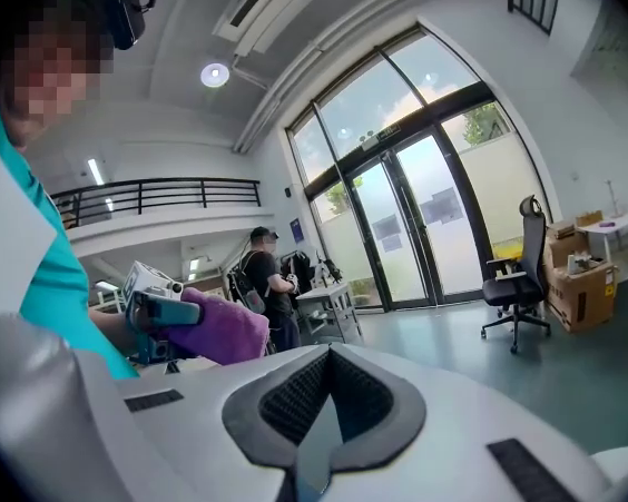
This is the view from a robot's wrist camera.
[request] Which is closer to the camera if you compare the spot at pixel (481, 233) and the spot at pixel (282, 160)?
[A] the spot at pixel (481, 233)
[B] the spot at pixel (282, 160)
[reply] A
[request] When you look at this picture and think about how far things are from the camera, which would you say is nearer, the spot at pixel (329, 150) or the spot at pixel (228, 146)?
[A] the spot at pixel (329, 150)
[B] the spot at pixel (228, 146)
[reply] A
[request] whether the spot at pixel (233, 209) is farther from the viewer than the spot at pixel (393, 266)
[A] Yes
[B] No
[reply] A
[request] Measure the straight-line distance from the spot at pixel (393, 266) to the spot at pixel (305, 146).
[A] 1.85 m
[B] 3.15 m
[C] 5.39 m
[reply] B
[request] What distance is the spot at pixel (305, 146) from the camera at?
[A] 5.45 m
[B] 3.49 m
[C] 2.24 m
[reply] B
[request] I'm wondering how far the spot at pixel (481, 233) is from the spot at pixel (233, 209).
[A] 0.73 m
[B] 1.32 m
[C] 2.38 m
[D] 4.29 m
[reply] D
